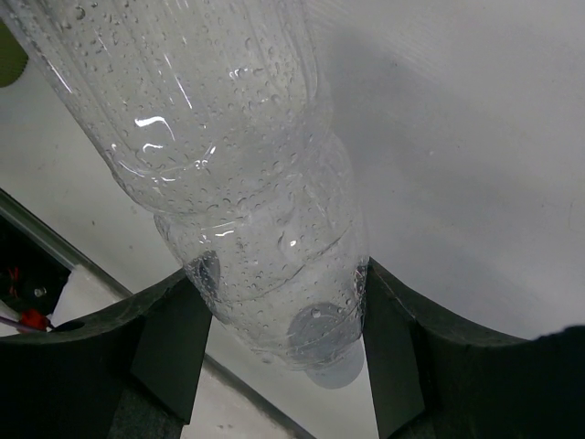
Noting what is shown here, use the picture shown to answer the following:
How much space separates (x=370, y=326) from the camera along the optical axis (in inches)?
4.86

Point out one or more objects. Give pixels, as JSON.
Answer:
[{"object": "clear ribbed plastic bottle", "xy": [238, 174]}]

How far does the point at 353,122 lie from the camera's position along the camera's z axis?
28.3 centimetres

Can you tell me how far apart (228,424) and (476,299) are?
27.4 centimetres

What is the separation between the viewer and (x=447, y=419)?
0.063 m

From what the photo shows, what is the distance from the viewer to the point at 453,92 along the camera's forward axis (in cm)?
25.8

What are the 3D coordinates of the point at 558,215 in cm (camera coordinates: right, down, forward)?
(18.2, -0.1, 25.1)

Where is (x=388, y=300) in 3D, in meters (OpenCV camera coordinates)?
(0.023, 0.022, 0.095)

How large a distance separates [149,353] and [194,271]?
0.034 meters

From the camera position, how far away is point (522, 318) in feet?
0.879

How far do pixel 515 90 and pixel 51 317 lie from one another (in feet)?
1.702

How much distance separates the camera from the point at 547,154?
0.247 m

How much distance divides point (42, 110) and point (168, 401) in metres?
0.404

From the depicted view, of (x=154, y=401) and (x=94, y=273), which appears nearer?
(x=154, y=401)

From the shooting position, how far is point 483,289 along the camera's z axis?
0.894 ft

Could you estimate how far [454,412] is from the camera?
60mm

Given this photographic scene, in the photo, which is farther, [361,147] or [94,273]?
[94,273]

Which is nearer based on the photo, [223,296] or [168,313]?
[168,313]
